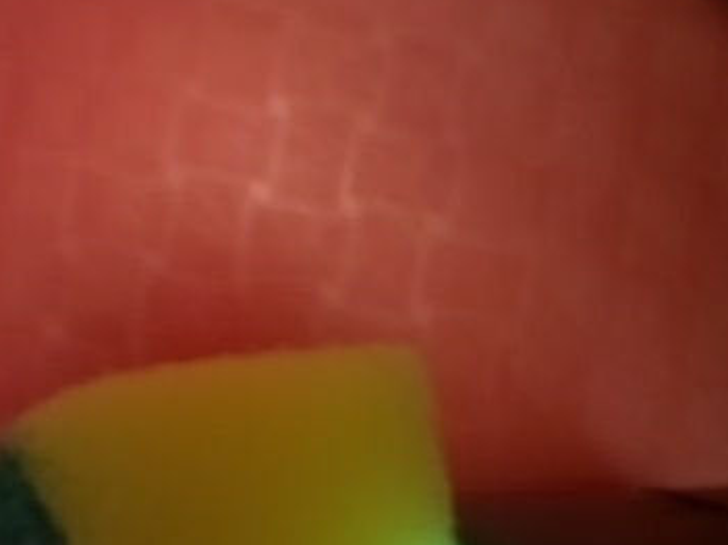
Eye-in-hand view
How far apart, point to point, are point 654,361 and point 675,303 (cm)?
0.6 cm
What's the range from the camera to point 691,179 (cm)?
7.9 cm
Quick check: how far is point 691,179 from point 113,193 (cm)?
6.0 cm
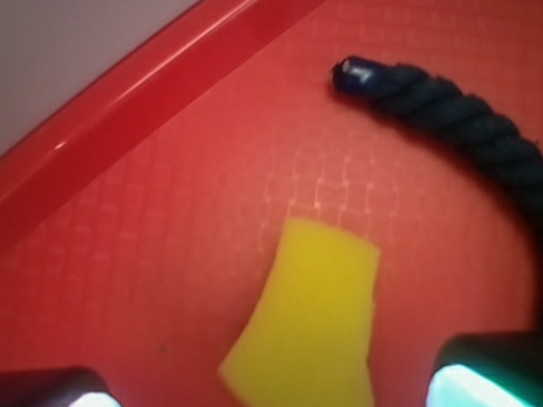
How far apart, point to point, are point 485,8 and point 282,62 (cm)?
7.5 cm
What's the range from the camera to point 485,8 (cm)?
14.3 cm
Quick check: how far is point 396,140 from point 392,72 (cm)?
2.2 cm
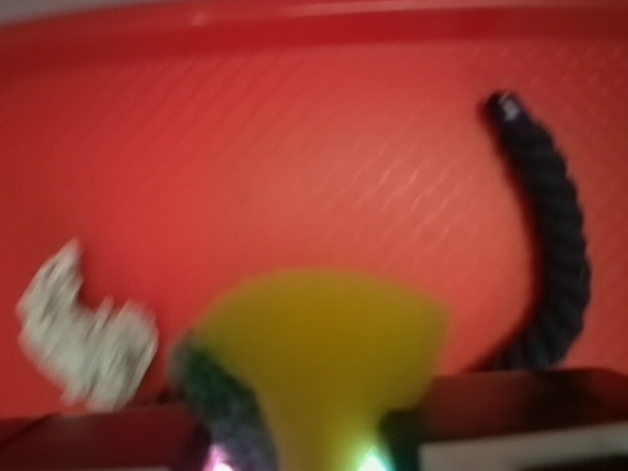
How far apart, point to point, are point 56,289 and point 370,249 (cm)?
13.4 cm
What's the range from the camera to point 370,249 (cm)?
19.1 cm
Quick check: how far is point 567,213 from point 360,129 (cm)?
8.7 cm
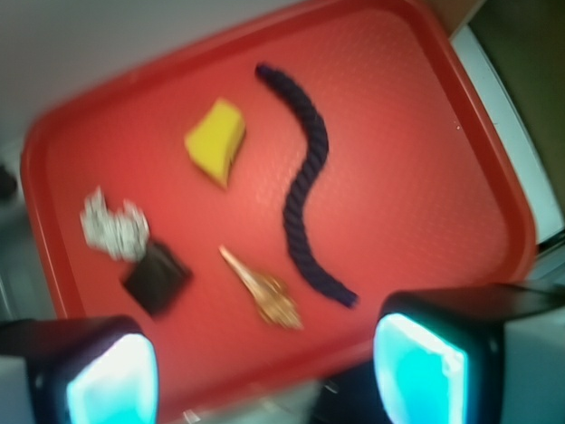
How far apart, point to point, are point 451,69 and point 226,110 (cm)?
20.3 cm
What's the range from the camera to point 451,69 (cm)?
26.2 cm
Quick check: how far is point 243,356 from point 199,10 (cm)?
30.9 cm
